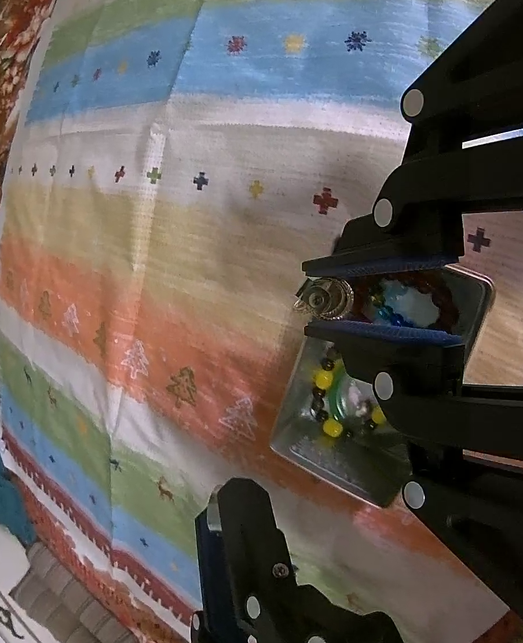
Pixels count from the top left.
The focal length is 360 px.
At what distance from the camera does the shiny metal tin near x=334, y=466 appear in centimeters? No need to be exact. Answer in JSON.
{"answer_cm": 21}
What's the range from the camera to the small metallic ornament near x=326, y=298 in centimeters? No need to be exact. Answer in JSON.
{"answer_cm": 12}
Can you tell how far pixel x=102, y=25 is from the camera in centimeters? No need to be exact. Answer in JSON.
{"answer_cm": 34}
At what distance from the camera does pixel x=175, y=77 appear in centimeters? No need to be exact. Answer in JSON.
{"answer_cm": 29}
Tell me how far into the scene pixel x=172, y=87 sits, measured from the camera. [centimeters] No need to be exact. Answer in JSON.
{"answer_cm": 30}
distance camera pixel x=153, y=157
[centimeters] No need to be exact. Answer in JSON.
{"answer_cm": 31}
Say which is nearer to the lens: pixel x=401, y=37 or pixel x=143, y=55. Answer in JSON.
{"answer": "pixel x=401, y=37"}
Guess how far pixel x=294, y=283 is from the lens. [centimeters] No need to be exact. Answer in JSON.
{"answer_cm": 27}
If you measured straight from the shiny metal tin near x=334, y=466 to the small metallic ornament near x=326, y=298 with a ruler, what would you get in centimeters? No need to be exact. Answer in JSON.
{"answer_cm": 14}
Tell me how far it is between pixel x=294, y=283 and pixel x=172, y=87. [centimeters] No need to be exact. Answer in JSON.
{"answer_cm": 24}
